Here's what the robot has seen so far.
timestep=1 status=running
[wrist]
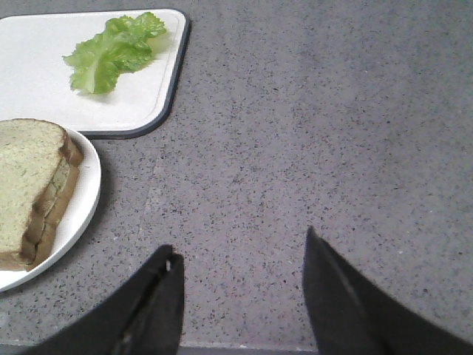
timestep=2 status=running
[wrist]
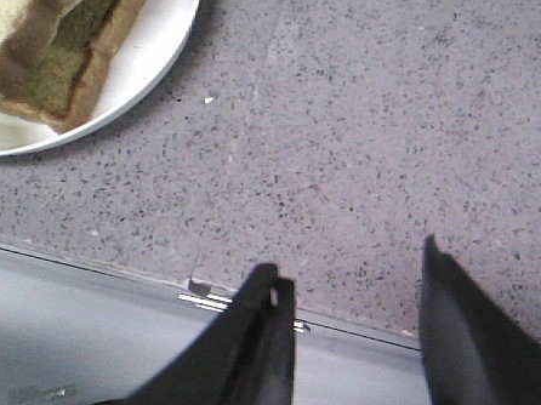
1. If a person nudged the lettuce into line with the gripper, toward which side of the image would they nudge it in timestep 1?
right
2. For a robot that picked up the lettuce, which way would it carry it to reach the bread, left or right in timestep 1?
left
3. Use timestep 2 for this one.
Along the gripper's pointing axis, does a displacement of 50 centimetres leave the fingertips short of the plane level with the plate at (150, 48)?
no
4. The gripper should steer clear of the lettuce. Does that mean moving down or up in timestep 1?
down
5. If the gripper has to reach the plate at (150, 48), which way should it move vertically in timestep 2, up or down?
up
